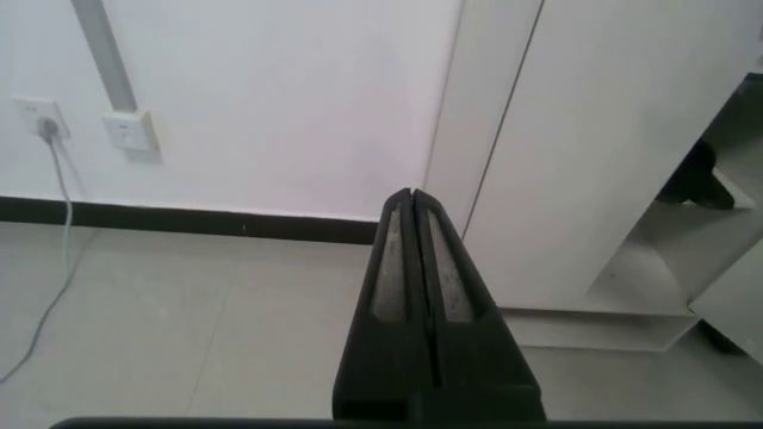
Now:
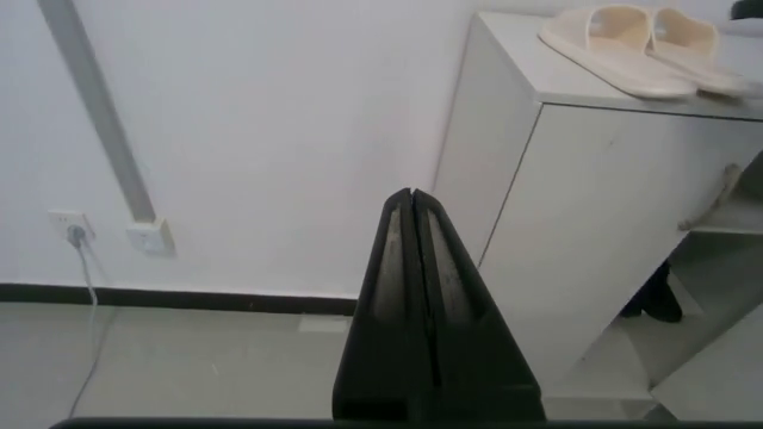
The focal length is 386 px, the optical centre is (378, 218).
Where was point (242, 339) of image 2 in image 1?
[233, 262]
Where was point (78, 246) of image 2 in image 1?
[49, 142]
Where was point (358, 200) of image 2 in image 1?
[362, 87]
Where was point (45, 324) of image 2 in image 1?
[15, 243]
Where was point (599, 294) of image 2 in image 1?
[646, 142]
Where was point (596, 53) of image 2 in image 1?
out of view
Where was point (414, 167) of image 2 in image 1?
[425, 42]
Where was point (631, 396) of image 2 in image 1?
[670, 315]
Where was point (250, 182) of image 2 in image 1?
[243, 61]
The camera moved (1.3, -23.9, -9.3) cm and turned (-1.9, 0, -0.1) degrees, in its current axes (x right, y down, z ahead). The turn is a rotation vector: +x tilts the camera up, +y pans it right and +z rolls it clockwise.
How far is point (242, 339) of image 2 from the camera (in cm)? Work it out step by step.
Same point in image 1: (233, 262)
Lens distortion: small
Corrected for the turn = (233, 262) rotated by (1.9, 0, 0.1) degrees = (233, 249)
Parallax in y = 249 - 339 = -90 px
Pixels from centre = 249 - 218 = 31 px
Depth = (focal length * move down - pixels from centre * move ahead) / parallax = (386 * (-23.9) - 31 * (-9.3)) / (-90) = (-9225.4 - (-288.3)) / (-90) = -8937.1 / (-90) = 99.3 cm
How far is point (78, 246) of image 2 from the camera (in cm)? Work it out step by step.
Same point in image 1: (49, 142)
Lens distortion: small
Corrected for the turn = (49, 142) rotated by (1.9, 0, 0.1) degrees = (47, 128)
Parallax in y = 128 - 246 = -118 px
Pixels from centre = 128 - 218 = -90 px
Depth = (focal length * move down - pixels from centre * move ahead) / parallax = (386 * (-23.9) - (-90) * (-9.3)) / (-118) = (-9225.4 - 837) / (-118) = -10062.4 / (-118) = 85.3 cm
